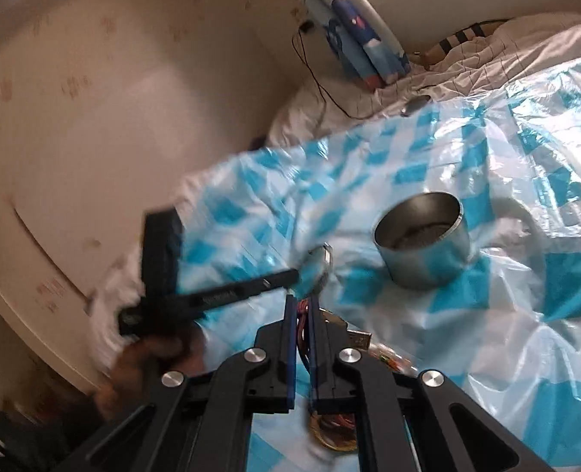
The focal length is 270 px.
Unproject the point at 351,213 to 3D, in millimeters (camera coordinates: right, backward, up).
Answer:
(90, -383, 34)

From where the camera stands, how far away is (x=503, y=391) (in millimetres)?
98

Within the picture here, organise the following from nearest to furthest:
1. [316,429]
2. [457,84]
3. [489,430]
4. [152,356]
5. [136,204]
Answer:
[489,430] < [316,429] < [152,356] < [457,84] < [136,204]

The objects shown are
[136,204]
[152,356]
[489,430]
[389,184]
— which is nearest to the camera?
[489,430]

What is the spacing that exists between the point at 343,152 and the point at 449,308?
551 mm

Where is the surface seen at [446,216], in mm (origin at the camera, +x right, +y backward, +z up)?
(161, -240, 21)

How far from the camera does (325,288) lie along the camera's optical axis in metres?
0.314

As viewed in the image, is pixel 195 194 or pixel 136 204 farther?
pixel 136 204

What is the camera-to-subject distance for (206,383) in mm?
71

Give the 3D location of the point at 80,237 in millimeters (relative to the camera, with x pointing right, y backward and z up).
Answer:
(-694, -669, -1)

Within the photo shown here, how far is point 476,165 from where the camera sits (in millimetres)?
278

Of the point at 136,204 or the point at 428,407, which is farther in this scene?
the point at 136,204

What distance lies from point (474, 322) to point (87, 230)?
38.38 inches

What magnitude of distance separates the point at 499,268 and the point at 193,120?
3.483ft

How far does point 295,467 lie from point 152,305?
17.2cm

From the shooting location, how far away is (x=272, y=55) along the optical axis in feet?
3.802

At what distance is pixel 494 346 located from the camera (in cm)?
12.7

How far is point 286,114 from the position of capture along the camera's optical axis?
0.890 m

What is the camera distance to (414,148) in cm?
44.1

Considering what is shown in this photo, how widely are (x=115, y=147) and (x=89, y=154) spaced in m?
0.102

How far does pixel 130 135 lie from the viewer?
0.790 m

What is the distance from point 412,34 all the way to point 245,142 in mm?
818
